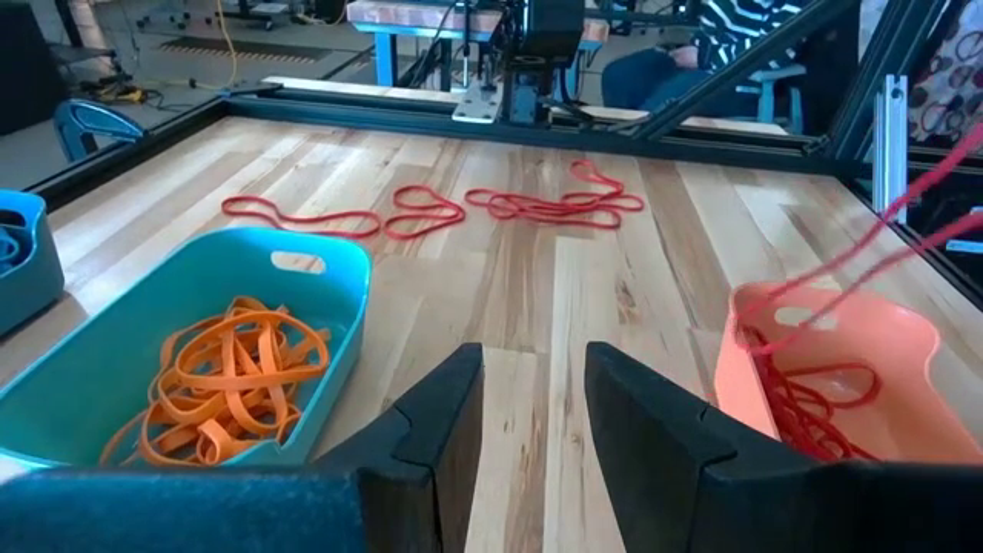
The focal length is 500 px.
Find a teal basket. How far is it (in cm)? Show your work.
Pixel: (33, 277)
Edges: (32, 194), (32, 315)
Span in the image = 315 - 194 = 121 px
Actual span ≈ 7.2 cm
Depth = focal length * actual span / span in the image = 500 * 7.2 / 121 = 29.8 cm
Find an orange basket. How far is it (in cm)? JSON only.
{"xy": [906, 427], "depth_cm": 24.7}
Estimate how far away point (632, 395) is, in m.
0.08
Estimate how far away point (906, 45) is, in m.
0.48
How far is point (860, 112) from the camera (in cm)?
52.0
